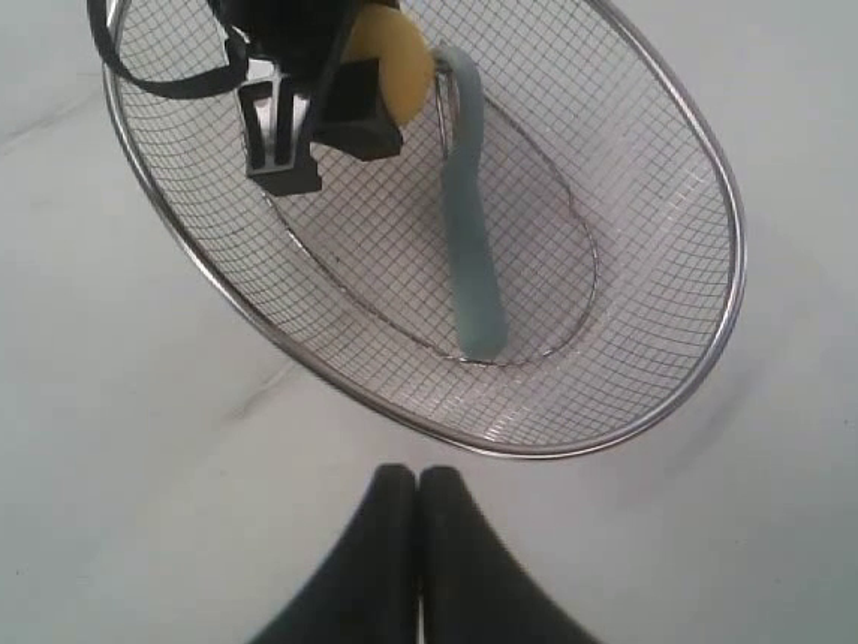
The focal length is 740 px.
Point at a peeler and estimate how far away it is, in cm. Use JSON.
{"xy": [469, 225], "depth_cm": 36.6}
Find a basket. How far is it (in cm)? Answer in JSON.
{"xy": [680, 150], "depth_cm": 34.1}
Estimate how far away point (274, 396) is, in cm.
35.7
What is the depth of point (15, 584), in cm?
33.4
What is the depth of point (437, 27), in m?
0.383
